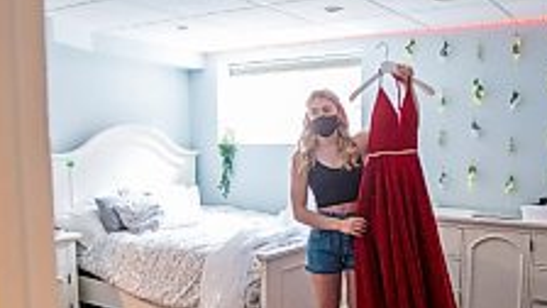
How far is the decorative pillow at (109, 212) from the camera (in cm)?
392.2
